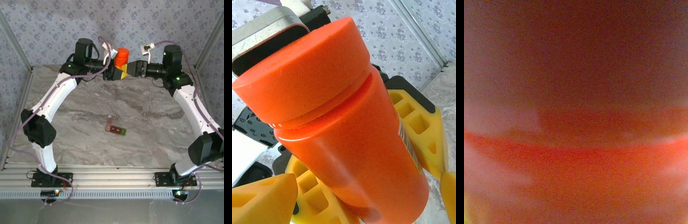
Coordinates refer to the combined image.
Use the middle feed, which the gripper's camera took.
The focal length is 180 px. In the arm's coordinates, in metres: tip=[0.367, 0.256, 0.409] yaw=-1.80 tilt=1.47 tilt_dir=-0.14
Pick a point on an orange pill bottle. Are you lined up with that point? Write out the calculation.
Orange pill bottle: pixel (352, 140)
Where the gripper would land if lowered straight down: (369, 181)
Gap right in the picture ~ 0.021 m, ignoring height (the point only appears left of the landing spot because of the viewpoint)
Gap up in the picture ~ -0.011 m, ignoring height (the point only appears above the landing spot because of the viewpoint)
Picture right, in the arm's axes = (cos(yaw), sin(yaw)) = (cos(-1.80), sin(-1.80)) = (-0.227, -0.974)
Picture up, in the arm's axes = (-sin(yaw), cos(yaw)) = (0.974, -0.227)
Move = gap right * picture right + gap up * picture up = 0.021 * (-0.227, -0.974) + (-0.011) * (0.974, -0.227) = (-0.015, -0.018) m
Target = tip + move = (0.367, 0.256) + (-0.015, -0.018) = (0.352, 0.238) m
Distance to move = sqrt((-0.015)**2 + (-0.018)**2) = 0.023 m
Lined up (within 0.02 m)? 0.023 >= 0.02, so no
